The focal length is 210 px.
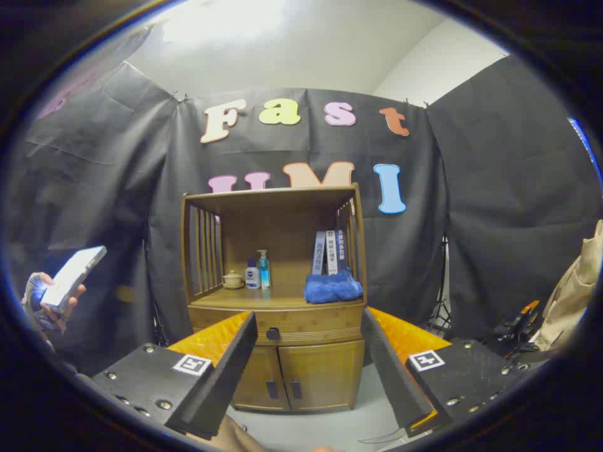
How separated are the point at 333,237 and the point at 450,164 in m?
0.984

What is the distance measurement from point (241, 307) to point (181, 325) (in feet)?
1.882

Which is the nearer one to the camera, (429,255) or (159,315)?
(159,315)

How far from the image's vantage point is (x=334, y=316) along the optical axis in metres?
0.536

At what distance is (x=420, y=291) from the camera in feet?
3.185

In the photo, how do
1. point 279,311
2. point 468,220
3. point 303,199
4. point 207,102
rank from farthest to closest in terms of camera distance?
point 207,102 → point 468,220 → point 303,199 → point 279,311

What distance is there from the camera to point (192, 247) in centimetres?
82.6

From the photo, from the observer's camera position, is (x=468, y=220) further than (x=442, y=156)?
No

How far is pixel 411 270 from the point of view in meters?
0.964

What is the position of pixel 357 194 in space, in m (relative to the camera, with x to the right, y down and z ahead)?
(0.169, -0.113, 0.608)

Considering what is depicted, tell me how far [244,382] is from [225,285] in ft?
1.551

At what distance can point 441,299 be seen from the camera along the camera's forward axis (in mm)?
1034

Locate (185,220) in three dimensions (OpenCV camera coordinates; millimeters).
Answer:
(-371, -23, 585)

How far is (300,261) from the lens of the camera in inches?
36.84

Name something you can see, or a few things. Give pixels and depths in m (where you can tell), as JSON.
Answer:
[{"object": "dark round knob", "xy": [272, 334], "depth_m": 0.491}, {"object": "blue pump bottle", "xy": [264, 268], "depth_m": 0.843}, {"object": "wooden cabinet", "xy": [305, 376], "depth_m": 0.506}, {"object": "blue cloth", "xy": [333, 287], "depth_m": 0.568}, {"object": "countertop", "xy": [255, 301], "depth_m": 0.630}, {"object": "phone", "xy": [71, 279]}]

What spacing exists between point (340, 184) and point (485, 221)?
846 millimetres

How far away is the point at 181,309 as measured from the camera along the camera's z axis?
807mm

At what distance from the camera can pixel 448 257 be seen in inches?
40.47
